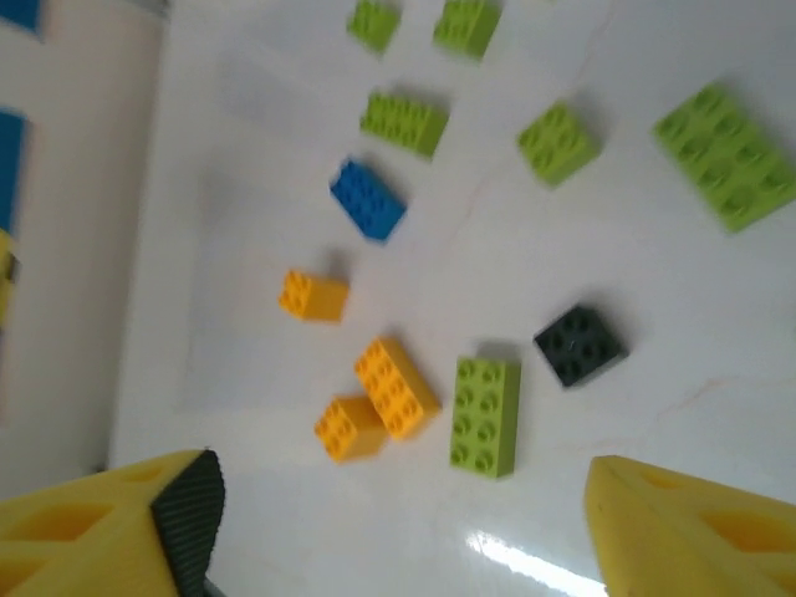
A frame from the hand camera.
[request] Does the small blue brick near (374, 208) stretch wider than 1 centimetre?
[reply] yes
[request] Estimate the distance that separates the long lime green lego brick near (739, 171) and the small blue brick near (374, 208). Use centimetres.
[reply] It's about 21.1 centimetres.
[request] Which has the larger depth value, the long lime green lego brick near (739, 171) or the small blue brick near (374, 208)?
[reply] Probably the small blue brick.
